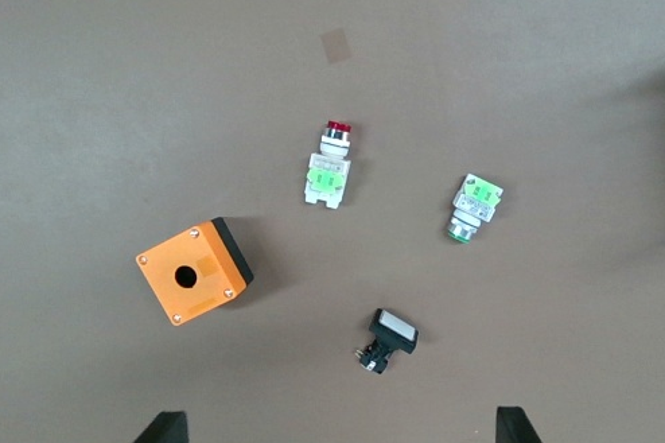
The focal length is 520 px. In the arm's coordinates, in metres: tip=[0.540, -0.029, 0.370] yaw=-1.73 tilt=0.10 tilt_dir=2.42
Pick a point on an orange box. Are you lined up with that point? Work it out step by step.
Orange box: at (195, 271)
Going straight down, the gripper lands at: (388, 221)
Offset right in the image ≈ -0.179 m
Offset up in the image ≈ -0.034 m
Image right, in the arm's axes = (cos(yaw), sin(yaw)) = (cos(-1.73), sin(-1.73)) = (-0.159, -0.987)
Image up, in the arm's axes = (-sin(yaw), cos(yaw)) = (0.987, -0.159)
Move = offset right × image right + offset up × image up = -0.179 × (-0.159, -0.987) + (-0.034) × (0.987, -0.159) = (-0.005, 0.182) m
Goal = tip + move = (0.540, -0.029) + (-0.005, 0.182) = (0.535, 0.153) m
Distance to move = √((-0.005)² + 0.182²) = 0.182 m
Lined up (within 0.02 m)? 0.182 ≥ 0.02, so no
